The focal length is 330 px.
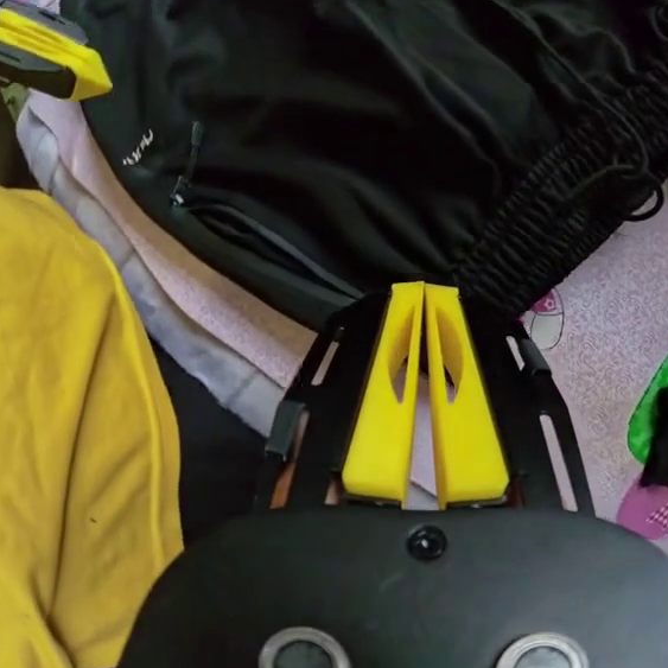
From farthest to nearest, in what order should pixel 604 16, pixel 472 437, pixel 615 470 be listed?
pixel 615 470 > pixel 604 16 > pixel 472 437

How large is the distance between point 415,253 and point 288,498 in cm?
15.4

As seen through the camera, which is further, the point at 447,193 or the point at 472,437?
the point at 447,193

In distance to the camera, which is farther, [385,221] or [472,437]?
[385,221]

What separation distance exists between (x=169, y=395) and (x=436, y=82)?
0.933 ft

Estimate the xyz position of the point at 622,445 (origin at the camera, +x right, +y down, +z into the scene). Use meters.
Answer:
(0.221, 0.102, 0.192)

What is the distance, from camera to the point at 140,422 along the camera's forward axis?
21.8cm

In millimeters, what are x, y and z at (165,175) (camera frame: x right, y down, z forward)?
(-120, -100, 199)

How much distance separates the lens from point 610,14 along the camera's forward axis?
0.341ft

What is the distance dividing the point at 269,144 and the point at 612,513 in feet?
1.310

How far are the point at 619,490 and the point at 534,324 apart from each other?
18.4cm

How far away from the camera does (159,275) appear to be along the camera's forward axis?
0.777ft

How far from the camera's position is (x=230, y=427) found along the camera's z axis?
0.826ft

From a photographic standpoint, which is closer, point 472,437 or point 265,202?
point 472,437

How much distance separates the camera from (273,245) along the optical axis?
0.192 meters

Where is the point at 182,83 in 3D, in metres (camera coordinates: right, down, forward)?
(-0.120, -0.167, 0.186)

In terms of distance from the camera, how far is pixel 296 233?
195mm

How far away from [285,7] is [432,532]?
274 mm

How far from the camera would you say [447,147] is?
0.522 feet

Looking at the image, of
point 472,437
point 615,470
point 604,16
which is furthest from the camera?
point 615,470

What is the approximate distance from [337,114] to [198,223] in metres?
0.107

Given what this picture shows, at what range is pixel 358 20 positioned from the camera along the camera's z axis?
0.145 m

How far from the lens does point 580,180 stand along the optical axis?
0.138m
